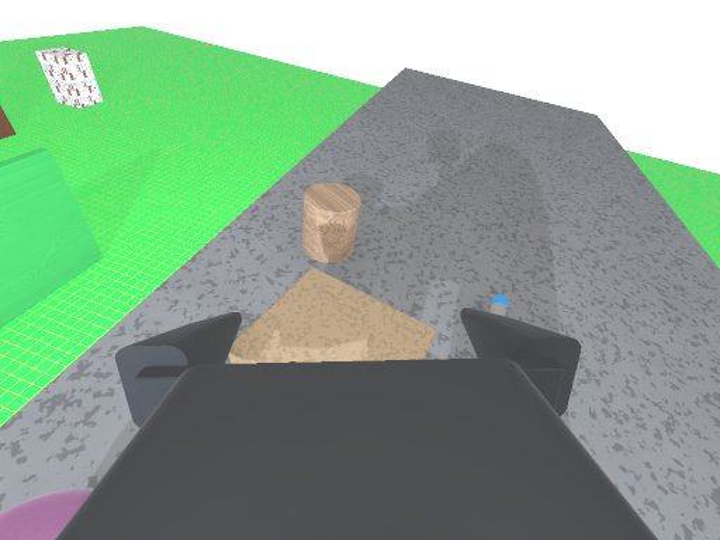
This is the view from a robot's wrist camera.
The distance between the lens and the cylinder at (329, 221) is 28.0 cm.
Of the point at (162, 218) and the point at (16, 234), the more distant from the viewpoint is the point at (162, 218).
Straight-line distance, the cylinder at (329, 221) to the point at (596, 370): 25.2 cm.
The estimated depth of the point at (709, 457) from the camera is 22.9 cm.
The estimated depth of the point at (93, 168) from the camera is 197.1 cm.
